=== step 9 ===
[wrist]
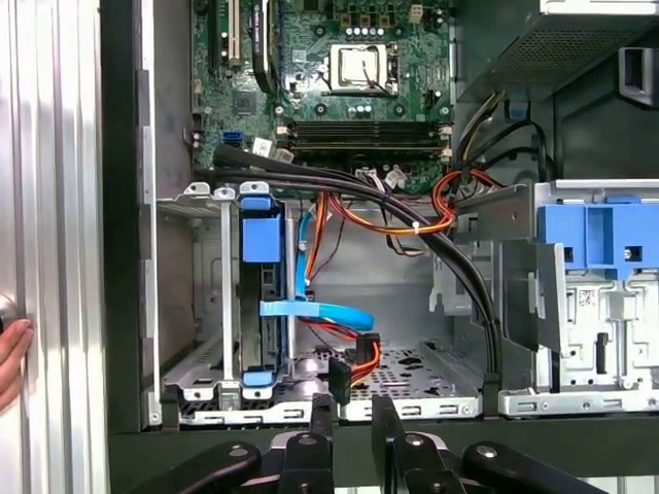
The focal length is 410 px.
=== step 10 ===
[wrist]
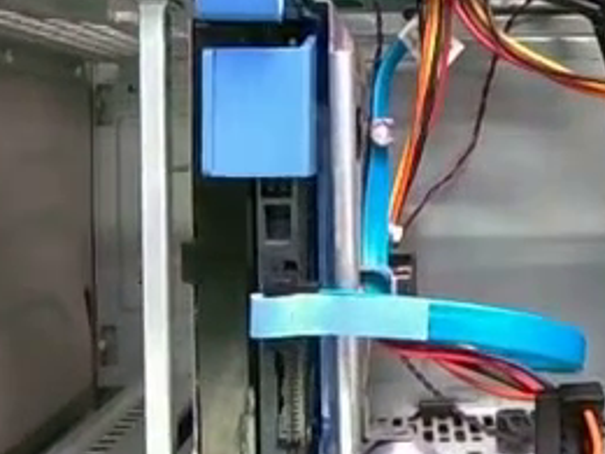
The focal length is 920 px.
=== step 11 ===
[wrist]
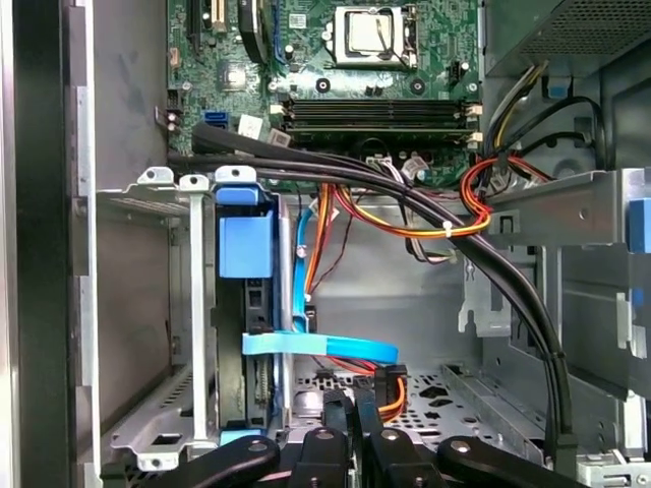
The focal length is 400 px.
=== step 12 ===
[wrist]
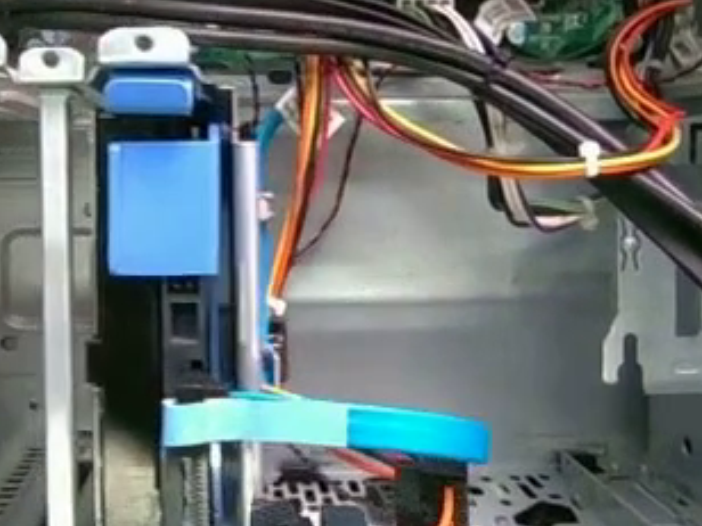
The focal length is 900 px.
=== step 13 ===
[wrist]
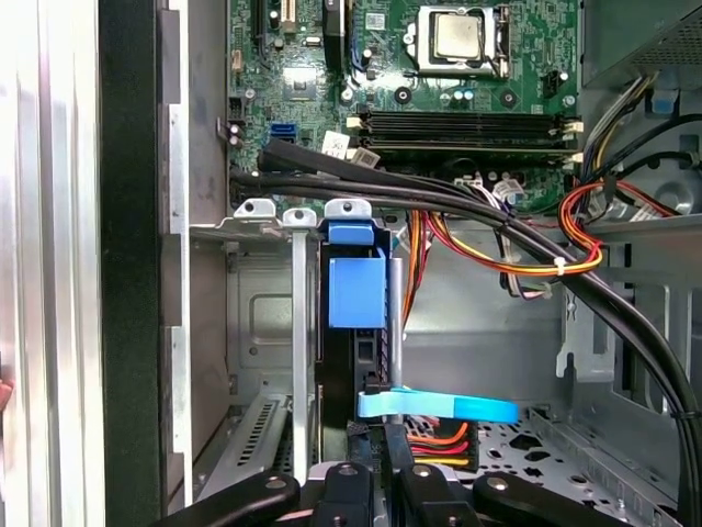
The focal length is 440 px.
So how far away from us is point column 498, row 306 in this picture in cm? approx. 32.3 cm
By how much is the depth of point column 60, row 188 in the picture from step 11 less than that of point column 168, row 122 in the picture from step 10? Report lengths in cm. 4.3 cm
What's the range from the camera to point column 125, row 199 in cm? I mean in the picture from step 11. approx. 19.1 cm
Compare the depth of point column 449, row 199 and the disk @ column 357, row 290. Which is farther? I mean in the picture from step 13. point column 449, row 199
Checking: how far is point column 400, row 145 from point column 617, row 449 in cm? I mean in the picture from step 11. approx. 22.4 cm
